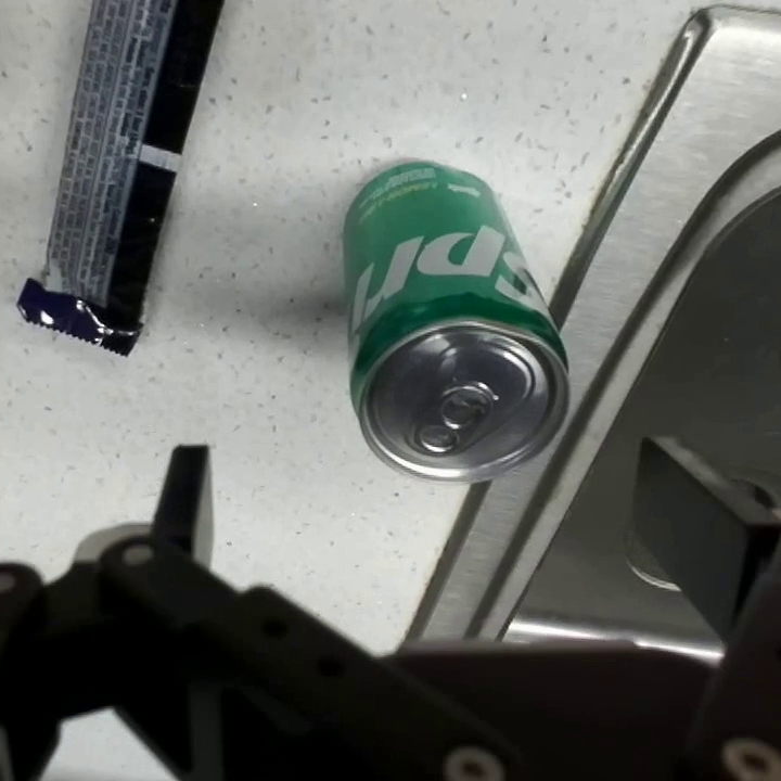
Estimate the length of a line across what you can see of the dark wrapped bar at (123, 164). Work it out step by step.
True size ≈ 3.6 cm
Endpoints: (64, 149), (175, 178)
Apparent size = √((175 − 64)² + (178 − 149)²) = 115 px
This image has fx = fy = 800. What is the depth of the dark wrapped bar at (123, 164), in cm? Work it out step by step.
Depth = focal length × true size ÷ apparent size = 800 × 3.6 ÷ 115 = 25.0 cm
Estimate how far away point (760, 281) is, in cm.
28.5
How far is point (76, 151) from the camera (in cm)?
25.6
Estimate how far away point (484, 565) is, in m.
0.366
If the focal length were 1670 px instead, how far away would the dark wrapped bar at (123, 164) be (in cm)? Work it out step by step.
Depth = focal length × true size ÷ apparent size = 1670 × 3.6 ÷ 115 = 52.3 cm
